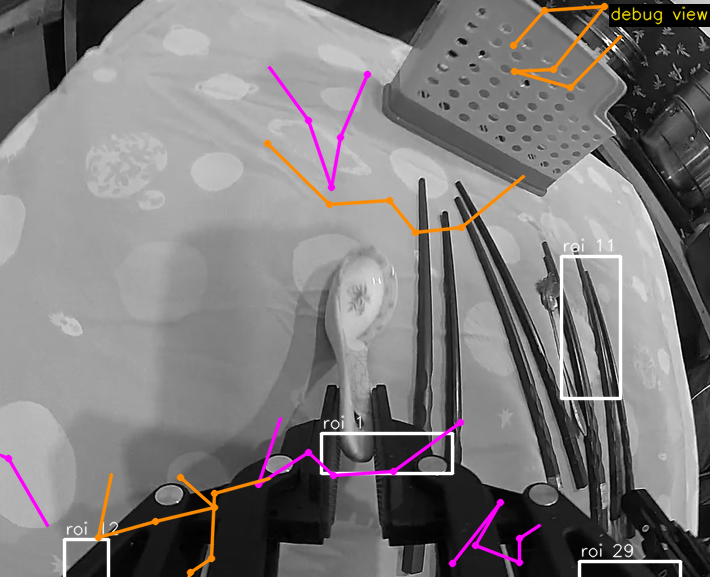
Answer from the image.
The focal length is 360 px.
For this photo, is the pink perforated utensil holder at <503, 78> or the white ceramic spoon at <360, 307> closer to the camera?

The white ceramic spoon

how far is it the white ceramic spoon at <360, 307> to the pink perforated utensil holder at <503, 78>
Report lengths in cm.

20.2 centimetres

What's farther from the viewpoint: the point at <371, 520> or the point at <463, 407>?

The point at <463, 407>

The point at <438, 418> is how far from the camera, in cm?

16.5 centimetres

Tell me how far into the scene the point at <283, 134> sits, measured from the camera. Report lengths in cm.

21.4 centimetres

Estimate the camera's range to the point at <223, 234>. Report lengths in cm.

16.8 centimetres

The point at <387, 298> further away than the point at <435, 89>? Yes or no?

No

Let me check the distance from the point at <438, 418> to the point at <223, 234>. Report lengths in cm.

13.8 centimetres

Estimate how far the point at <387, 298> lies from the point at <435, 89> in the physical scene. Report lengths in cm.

17.5 centimetres

